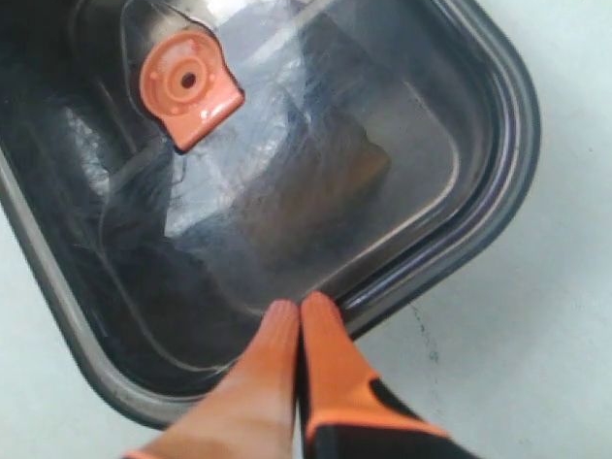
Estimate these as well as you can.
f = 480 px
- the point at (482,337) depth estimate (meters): 0.186
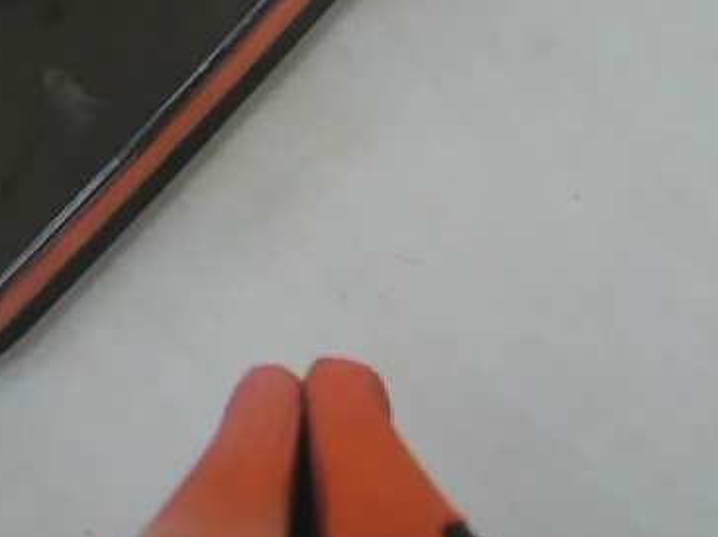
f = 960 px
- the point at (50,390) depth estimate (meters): 0.273
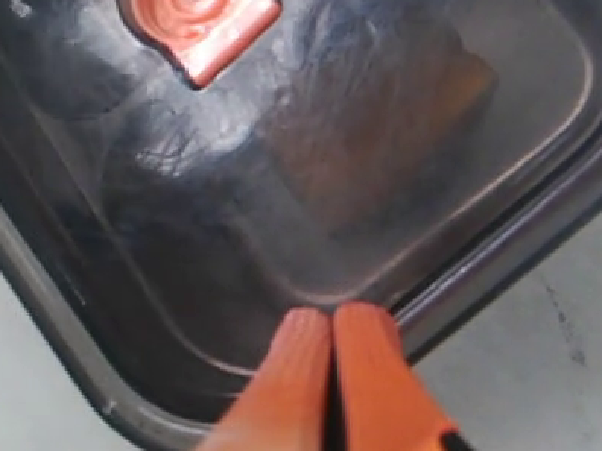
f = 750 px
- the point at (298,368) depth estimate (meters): 0.096
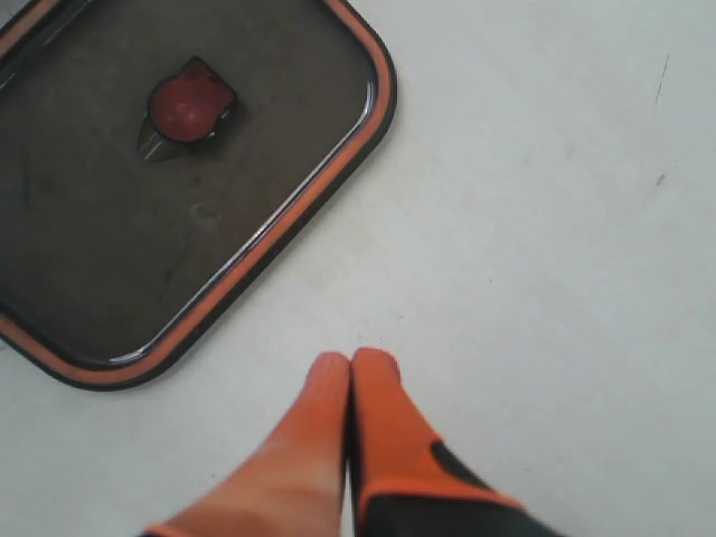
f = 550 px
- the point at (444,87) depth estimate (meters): 0.293
